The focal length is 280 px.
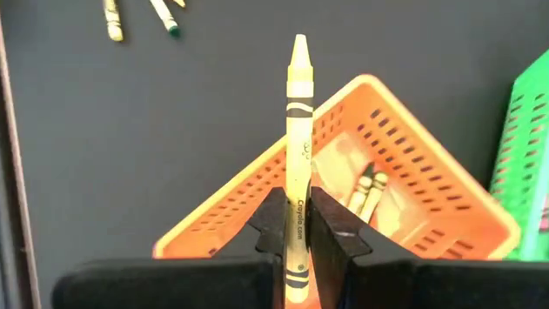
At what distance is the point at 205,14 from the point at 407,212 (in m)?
0.216

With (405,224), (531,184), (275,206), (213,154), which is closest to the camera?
(275,206)

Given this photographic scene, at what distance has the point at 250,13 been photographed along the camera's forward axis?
0.223 meters

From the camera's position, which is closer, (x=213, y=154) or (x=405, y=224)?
(x=405, y=224)

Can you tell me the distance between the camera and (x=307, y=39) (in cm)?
21.6

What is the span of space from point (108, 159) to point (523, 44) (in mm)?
322

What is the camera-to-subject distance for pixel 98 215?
218mm

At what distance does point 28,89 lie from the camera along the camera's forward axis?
9.33 inches

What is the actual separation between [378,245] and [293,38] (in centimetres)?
18.6

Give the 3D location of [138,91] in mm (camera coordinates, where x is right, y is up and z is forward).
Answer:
(-110, 51, 226)

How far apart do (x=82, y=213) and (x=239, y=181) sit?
15.4 centimetres

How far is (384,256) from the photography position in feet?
0.209

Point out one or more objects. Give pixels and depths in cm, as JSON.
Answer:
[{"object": "orange bin", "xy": [405, 172], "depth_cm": 18.3}]

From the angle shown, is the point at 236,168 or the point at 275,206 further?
the point at 236,168

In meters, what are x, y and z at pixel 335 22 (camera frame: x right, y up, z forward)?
(0.047, 0.102, 0.215)

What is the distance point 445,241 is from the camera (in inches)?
6.58

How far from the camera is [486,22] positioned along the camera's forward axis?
0.669 feet

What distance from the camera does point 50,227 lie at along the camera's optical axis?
22.2 cm
